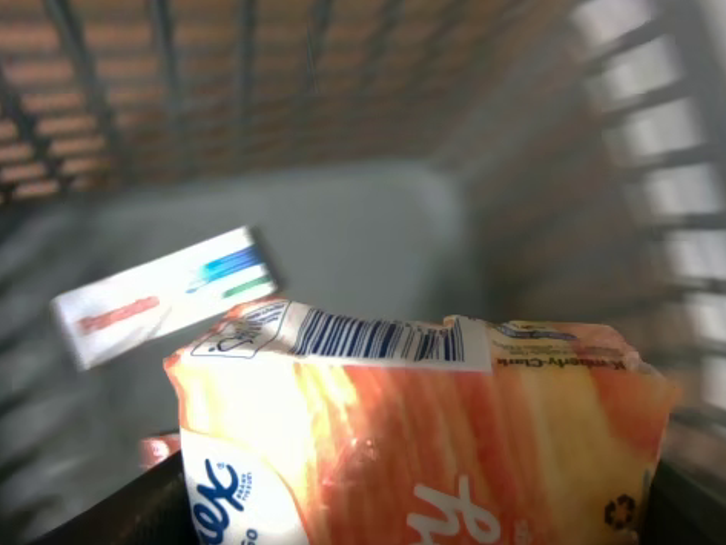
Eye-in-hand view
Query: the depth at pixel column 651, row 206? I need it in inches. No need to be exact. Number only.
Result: 10
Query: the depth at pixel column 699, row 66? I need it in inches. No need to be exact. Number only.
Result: 9
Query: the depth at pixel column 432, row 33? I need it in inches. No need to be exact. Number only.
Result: 11
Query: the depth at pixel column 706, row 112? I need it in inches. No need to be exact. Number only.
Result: 9
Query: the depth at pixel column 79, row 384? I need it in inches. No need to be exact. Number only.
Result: 13
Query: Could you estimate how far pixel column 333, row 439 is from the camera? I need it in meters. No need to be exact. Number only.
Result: 0.06
